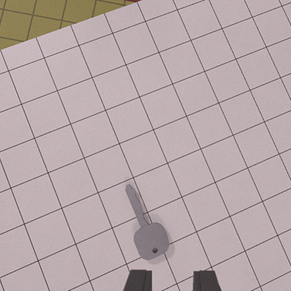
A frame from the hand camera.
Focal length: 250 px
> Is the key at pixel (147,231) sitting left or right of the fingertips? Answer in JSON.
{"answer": "left"}
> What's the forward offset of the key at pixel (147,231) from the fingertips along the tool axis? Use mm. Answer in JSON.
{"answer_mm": 68}
